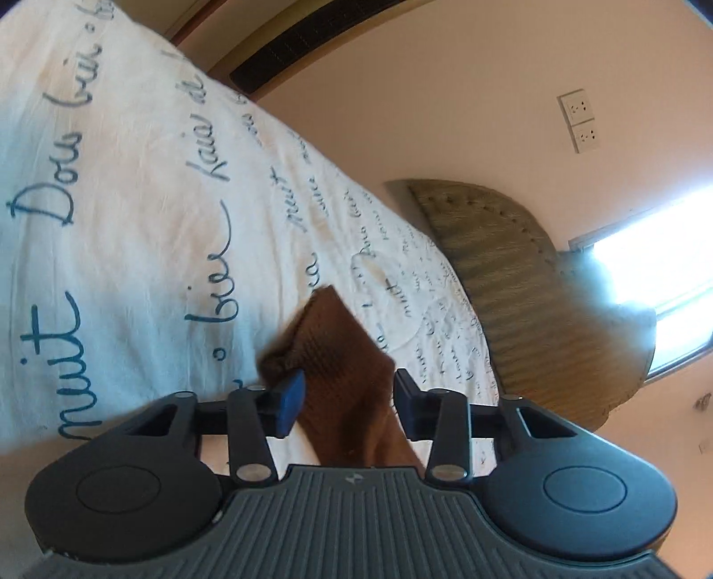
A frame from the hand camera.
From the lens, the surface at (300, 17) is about 0.410 metres away.
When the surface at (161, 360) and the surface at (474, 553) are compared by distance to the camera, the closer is the surface at (474, 553).
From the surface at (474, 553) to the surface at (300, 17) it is 0.651 metres.
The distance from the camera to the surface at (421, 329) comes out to 0.302 metres.
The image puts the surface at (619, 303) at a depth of 0.903 metres.
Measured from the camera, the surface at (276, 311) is 0.148 metres away.
